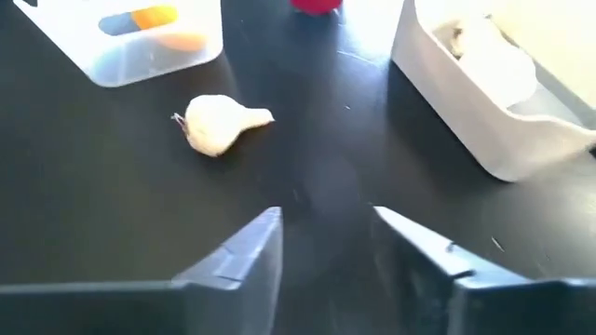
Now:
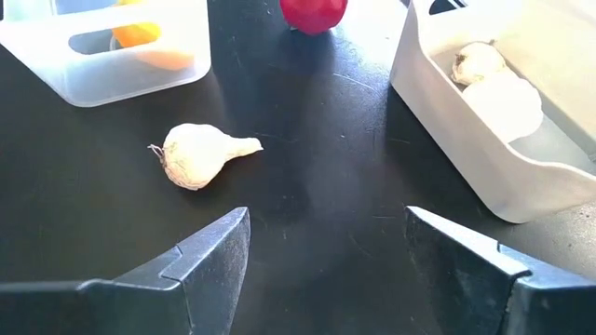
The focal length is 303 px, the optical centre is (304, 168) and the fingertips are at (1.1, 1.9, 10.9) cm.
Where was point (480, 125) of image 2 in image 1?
[476, 91]
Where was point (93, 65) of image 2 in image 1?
[118, 46]
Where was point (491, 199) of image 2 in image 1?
[486, 159]
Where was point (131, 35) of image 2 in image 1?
[151, 18]
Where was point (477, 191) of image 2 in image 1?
[473, 152]
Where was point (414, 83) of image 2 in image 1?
[414, 57]
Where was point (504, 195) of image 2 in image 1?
[498, 154]
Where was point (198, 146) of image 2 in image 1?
[216, 117]
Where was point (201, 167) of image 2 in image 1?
[220, 135]
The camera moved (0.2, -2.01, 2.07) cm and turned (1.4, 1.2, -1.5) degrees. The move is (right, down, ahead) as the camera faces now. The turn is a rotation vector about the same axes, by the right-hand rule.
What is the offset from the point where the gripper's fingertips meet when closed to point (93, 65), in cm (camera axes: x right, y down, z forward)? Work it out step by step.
In image 1: (118, 46)
Lens distortion: small
With the camera's turn undone = (118, 46) rotated by (-1.4, -1.2, 1.5) degrees = (114, 48)
Disparity in x = 114 - 93 = 21 px
Pixels from centre = 114 - 304 = -190 px
Depth = (focal length * move right - pixels from centre * move ahead) / disparity = (303 * 0.2 - (-190) * 2.07) / 21 = (60.6 - (-393.3)) / 21 = 453.9 / 21 = 21.6 cm
Right of the camera ~ -15.2 cm
Down from the camera ~ -7.4 cm
From the fingertips = (right, down, depth) - fingertips = (-15.2, -7.4, 21.6) - (1.1, 1.9, 10.9) = (-16.3, -9.3, 10.7) cm
Is that point where the fingertips would close? no
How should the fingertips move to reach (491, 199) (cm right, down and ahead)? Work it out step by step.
In image 1: (486, 159)
Lens distortion: small
With the camera's turn undone = (486, 159) rotated by (-1.4, -1.2, 1.5) degrees = (478, 171)
Disparity in y = 171 - 199 = -28 px
Pixels from centre = 171 - 168 = 3 px
Depth = (focal length * move down - pixels from centre * move ahead) / disparity = (303 * (-2.01) - 3 * 2.07) / (-28) = (-609.03 - 6.21) / (-28) = -615.24 / (-28) = 22.0 cm
Right of the camera = (x - centre x) * depth / focal length = (491 - 304) * 22.0 / 303 = 13.6 cm
Down from the camera = (y - centre y) * depth / focal length = (199 - 168) * 22.0 / 303 = 2.3 cm
From the fingertips = (right, down, depth) - fingertips = (13.6, 2.3, 22.0) - (1.1, 1.9, 10.9) = (12.5, 0.4, 11.1) cm
Is that point where the fingertips would close? no
